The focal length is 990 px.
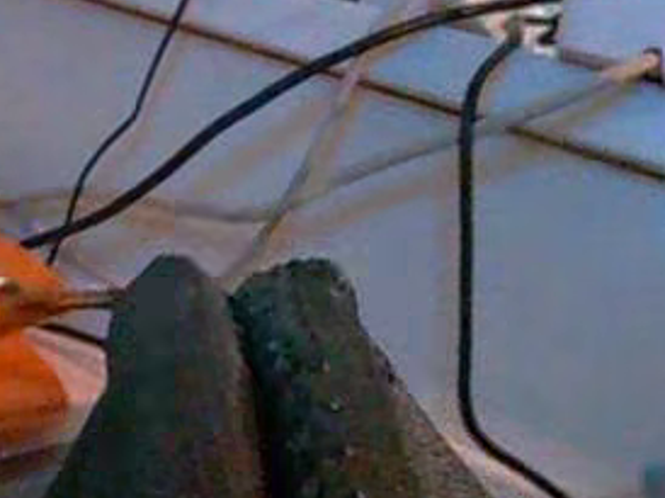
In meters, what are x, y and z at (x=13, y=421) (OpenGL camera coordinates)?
(-0.129, -0.070, -0.381)

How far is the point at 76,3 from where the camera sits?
575 mm

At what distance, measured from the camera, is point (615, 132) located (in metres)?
0.470

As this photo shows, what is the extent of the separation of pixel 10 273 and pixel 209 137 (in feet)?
0.382

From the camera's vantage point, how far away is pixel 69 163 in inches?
22.37

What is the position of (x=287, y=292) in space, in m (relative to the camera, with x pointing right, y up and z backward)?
(-0.004, -0.004, -0.088)

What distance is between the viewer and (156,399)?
0.069 meters

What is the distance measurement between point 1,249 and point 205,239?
12.0 cm

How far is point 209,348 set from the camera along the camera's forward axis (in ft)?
0.249

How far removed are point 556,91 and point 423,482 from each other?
16.73 inches

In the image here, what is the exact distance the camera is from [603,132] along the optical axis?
1.546ft

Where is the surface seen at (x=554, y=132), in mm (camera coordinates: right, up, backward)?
(102, 55, -479)

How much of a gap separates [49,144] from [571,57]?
11.82 inches

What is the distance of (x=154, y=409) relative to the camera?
0.068 m

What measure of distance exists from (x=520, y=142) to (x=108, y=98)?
236 millimetres

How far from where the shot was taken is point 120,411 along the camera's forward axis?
0.227 feet

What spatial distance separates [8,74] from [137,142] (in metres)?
0.109

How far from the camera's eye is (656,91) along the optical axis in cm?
46.2
